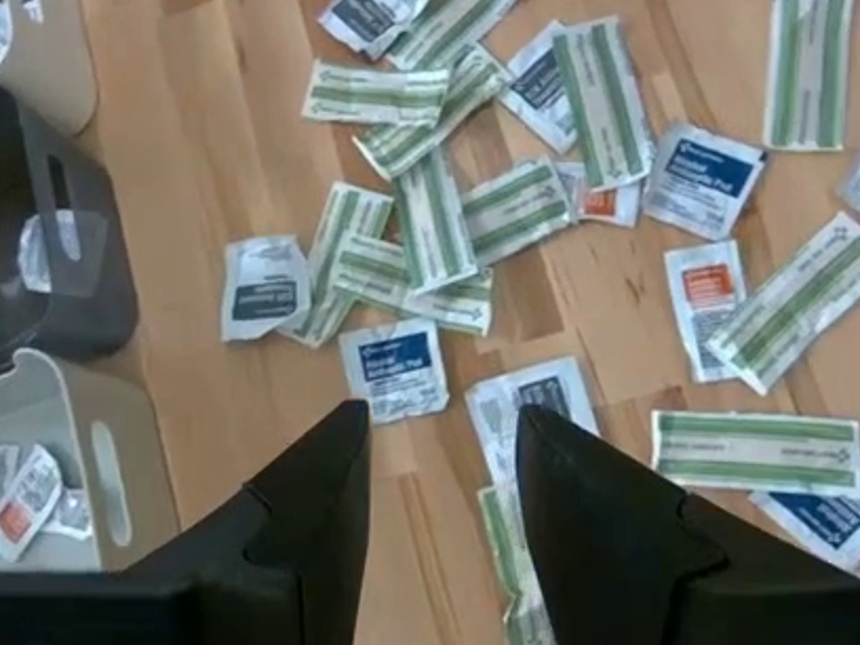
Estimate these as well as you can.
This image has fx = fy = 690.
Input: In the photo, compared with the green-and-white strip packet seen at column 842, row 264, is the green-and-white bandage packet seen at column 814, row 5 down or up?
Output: up
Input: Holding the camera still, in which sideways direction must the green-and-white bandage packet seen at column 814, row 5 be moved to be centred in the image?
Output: left
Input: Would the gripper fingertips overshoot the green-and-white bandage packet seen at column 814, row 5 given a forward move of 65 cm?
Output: yes
